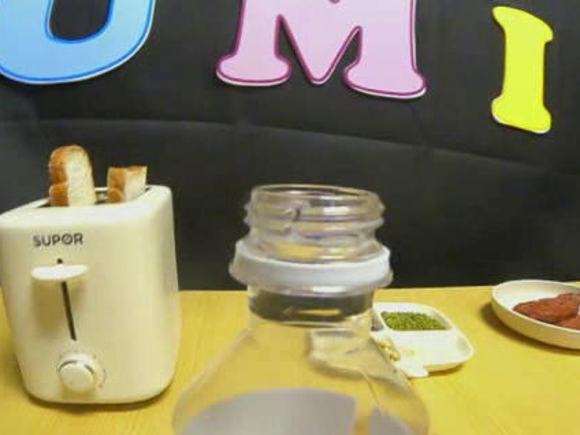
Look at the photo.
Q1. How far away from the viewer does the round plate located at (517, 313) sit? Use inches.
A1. 17.5 inches.

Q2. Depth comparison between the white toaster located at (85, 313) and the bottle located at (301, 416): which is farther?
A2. The white toaster.

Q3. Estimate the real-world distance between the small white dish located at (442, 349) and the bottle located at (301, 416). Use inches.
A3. 13.9 inches.

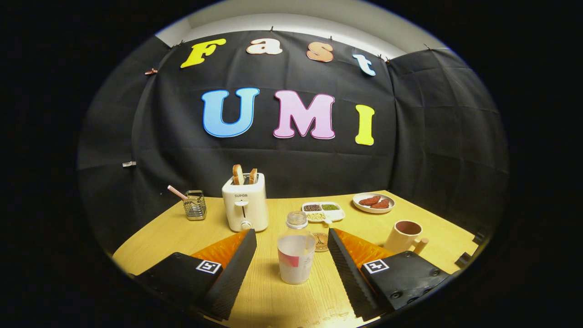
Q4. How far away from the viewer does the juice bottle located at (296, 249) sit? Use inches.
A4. 7.1 inches.

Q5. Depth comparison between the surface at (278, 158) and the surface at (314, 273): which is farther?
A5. The surface at (278, 158).

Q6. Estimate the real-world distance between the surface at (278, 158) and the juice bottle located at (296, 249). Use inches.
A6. 23.9 inches.

